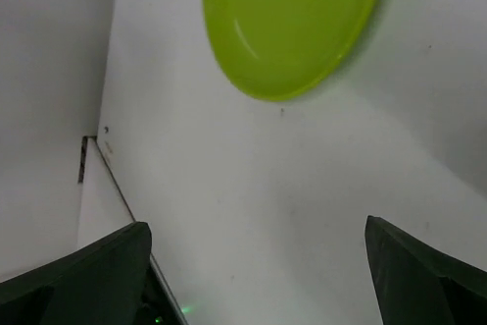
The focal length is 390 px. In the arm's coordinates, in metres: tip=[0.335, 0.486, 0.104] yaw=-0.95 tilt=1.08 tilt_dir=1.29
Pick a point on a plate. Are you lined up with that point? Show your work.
Plate: at (294, 8)
Going straight down, the gripper lands at: (368, 204)
Offset right in the image ≈ -0.041 m
Offset up in the image ≈ 0.103 m
Image right, in the arm's axes = (cos(yaw), sin(yaw)) = (cos(-0.95), sin(-0.95)) = (0.582, -0.813)
Image up, in the arm's axes = (-sin(yaw), cos(yaw)) = (0.813, 0.582)
Move = offset right * image right + offset up * image up = -0.041 * (0.582, -0.813) + 0.103 * (0.813, 0.582) = (0.060, 0.093) m
Target = tip + move = (0.335, 0.486) + (0.060, 0.093) = (0.395, 0.579) m
Length of the move = sqrt(0.060^2 + 0.093^2) = 0.111 m
Lined up (within 0.02 m)? 0.111 >= 0.02, so no
